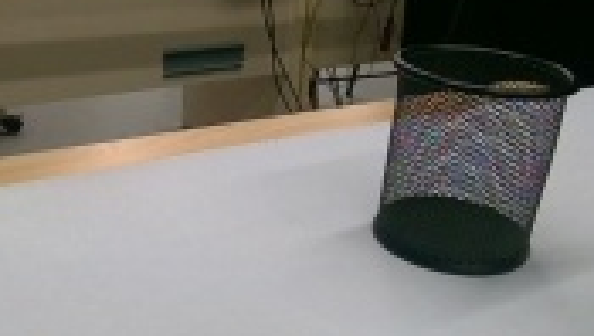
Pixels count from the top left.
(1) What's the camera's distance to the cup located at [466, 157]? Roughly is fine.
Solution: Estimated at 0.4 m.
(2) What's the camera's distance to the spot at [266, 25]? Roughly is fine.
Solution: Estimated at 1.7 m.
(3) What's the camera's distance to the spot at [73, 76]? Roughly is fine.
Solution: Estimated at 1.5 m.
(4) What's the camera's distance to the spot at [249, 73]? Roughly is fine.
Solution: Estimated at 1.8 m.
